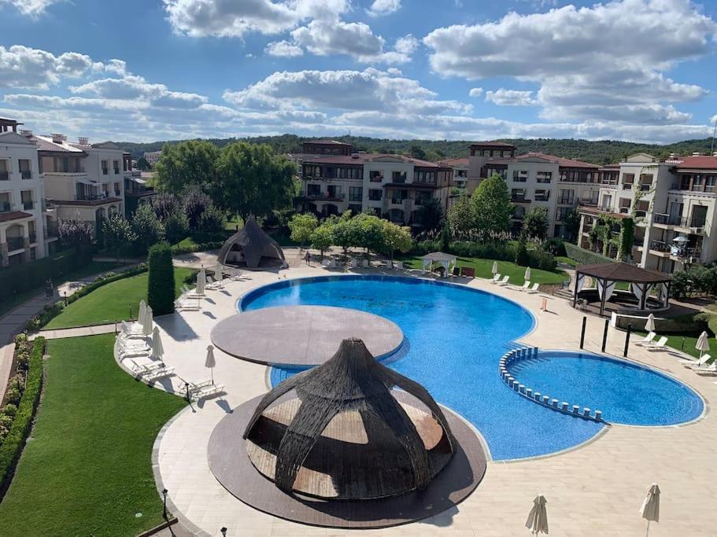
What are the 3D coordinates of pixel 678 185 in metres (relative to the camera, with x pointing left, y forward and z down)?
(-26.93, 44.38, -7.03)

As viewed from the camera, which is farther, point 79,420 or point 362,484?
point 79,420

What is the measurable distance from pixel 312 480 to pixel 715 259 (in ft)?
125

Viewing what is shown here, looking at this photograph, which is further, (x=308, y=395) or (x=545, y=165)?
(x=545, y=165)

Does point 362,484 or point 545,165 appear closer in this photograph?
point 362,484

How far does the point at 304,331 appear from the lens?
92.3ft

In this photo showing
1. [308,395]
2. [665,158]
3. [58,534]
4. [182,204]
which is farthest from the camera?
[182,204]

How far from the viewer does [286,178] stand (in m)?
57.2

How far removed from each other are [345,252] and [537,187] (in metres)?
27.9

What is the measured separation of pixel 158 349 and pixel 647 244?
40.5 m

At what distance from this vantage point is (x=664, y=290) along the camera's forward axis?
110ft

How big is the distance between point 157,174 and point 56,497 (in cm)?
4952

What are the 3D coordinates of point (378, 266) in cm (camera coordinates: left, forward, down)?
(-171, 4584, -21)

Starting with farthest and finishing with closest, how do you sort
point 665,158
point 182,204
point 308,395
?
point 182,204 > point 665,158 > point 308,395

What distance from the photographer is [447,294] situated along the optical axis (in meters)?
38.8

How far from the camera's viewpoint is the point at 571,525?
43.8 ft

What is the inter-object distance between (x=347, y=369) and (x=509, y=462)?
604 cm

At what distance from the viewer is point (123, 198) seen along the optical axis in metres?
56.3

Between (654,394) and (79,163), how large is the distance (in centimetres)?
5066

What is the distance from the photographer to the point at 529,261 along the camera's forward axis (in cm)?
4684

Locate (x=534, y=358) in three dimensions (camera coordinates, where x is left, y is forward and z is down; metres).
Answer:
(-8.90, 26.56, 4.53)

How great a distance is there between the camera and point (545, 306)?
33875 mm

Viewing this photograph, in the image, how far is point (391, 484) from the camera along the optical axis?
1427cm
